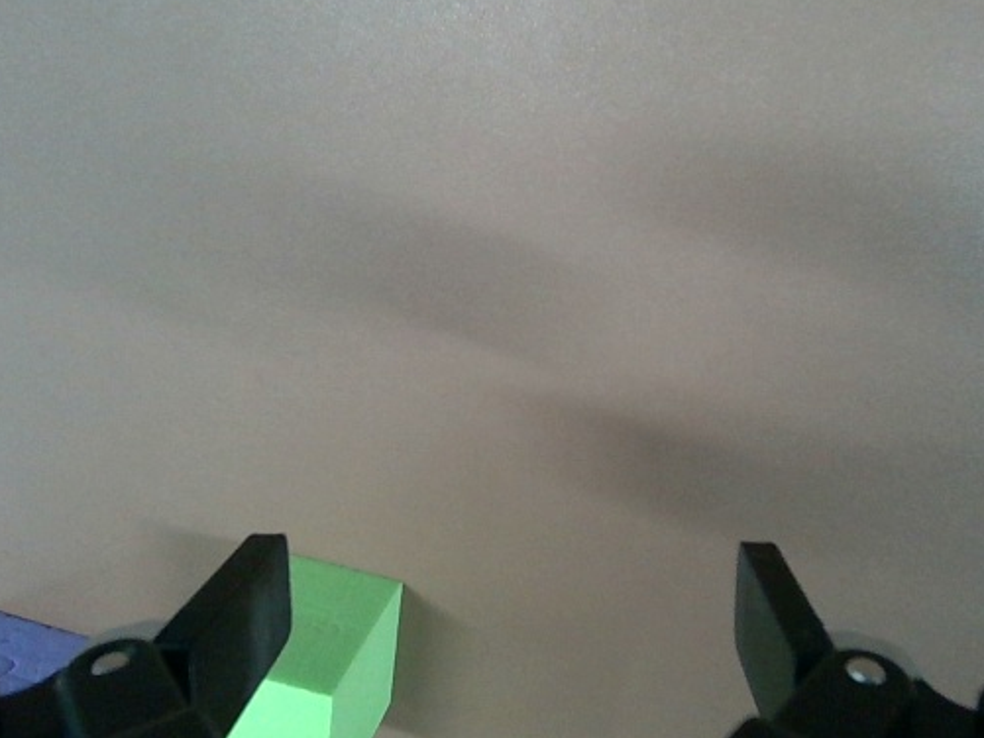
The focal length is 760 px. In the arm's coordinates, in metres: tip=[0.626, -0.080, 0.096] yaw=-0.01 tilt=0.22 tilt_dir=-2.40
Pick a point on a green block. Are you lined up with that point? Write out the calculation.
Green block: at (332, 666)
Going straight down, the gripper lands at: (578, 404)
Gap right in the picture ~ -0.077 m
Gap up in the picture ~ -0.080 m
Picture right, in the arm's axes = (cos(yaw), sin(yaw)) = (cos(-0.01), sin(-0.01)) = (1.000, -0.010)
Picture up, in the arm's axes = (-sin(yaw), cos(yaw)) = (0.010, 1.000)
Move = gap right * picture right + gap up * picture up = -0.077 * (1.000, -0.010) + (-0.080) * (0.010, 1.000) = (-0.078, -0.079) m
Target = tip + move = (0.626, -0.080) + (-0.078, -0.079) = (0.548, -0.159) m
Distance to move = sqrt((-0.078)**2 + (-0.079)**2) = 0.111 m
Lined up (within 0.02 m)? 0.111 >= 0.02, so no
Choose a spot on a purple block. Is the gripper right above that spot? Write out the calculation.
Purple block: at (8, 646)
Going straight down, the gripper lands at: (578, 404)
Gap right in the picture ~ -0.247 m
Gap up in the picture ~ -0.120 m
Picture right, in the arm's axes = (cos(yaw), sin(yaw)) = (cos(-0.01), sin(-0.01)) = (1.000, -0.010)
Picture up, in the arm's axes = (-sin(yaw), cos(yaw)) = (0.010, 1.000)
Move = gap right * picture right + gap up * picture up = -0.247 * (1.000, -0.010) + (-0.120) * (0.010, 1.000) = (-0.248, -0.118) m
Target = tip + move = (0.626, -0.080) + (-0.248, -0.118) = (0.378, -0.198) m
Distance to move = sqrt((-0.248)**2 + (-0.118)**2) = 0.275 m
Lined up (within 0.02 m)? 0.275 >= 0.02, so no
